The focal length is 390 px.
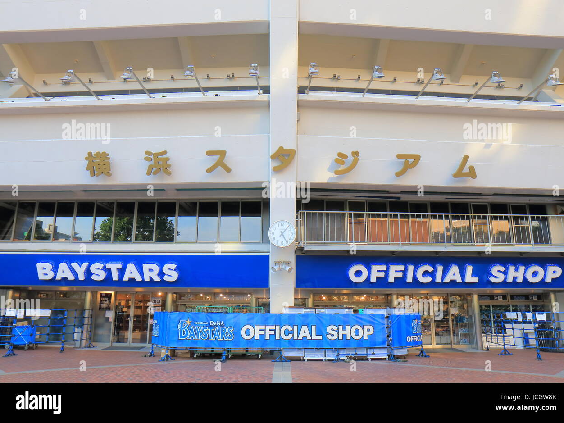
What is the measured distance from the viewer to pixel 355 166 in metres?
15.6

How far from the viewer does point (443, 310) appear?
711 inches

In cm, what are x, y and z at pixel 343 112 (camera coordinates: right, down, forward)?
(254, -407, 1615)

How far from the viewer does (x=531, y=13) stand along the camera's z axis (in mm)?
15397

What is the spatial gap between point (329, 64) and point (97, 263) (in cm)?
1379

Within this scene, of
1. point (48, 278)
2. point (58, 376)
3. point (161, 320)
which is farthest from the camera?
point (48, 278)

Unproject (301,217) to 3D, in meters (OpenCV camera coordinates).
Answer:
(0.83, 0.27, 17.01)

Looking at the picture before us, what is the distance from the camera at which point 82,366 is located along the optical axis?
12128mm

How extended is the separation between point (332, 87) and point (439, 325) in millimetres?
12197

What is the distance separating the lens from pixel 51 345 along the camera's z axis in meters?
17.7

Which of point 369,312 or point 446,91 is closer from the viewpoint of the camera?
point 369,312

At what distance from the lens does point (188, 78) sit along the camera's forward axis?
60.3ft

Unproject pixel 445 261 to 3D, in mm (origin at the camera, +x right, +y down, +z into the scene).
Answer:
(6972, 2128, 16615)

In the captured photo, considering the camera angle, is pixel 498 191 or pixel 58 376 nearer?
pixel 58 376

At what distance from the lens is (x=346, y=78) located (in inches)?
739

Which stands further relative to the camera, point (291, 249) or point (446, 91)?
point (446, 91)

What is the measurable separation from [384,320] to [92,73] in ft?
57.6

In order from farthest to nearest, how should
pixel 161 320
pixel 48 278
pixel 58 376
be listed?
pixel 48 278 → pixel 161 320 → pixel 58 376

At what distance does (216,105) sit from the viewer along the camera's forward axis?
16029mm

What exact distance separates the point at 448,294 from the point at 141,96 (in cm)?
1624

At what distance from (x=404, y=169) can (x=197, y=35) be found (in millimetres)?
9957

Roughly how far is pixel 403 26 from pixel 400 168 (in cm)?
546
